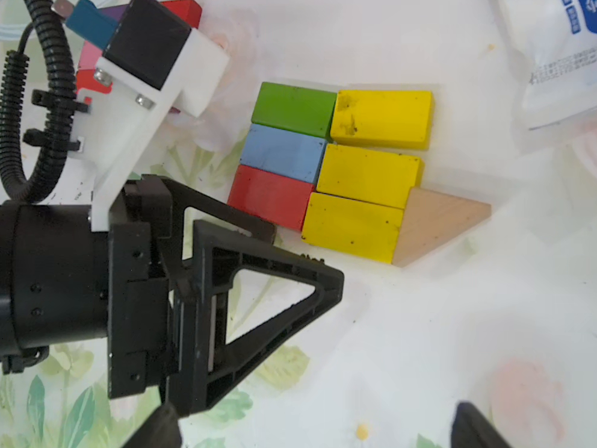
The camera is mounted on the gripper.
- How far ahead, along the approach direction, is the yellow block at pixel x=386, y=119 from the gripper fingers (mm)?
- About 178mm
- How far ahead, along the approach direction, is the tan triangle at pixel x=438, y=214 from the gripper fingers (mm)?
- About 133mm
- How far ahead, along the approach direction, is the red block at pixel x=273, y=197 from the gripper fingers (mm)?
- About 177mm
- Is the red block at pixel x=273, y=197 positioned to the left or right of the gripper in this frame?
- Left
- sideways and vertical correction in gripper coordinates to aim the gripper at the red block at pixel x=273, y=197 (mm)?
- Left by 28mm, then down by 37mm
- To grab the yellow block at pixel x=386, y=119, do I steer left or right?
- Right
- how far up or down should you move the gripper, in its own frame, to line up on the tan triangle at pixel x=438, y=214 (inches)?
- Down by 0.9in
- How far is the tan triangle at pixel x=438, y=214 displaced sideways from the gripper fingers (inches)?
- Right by 2.7in
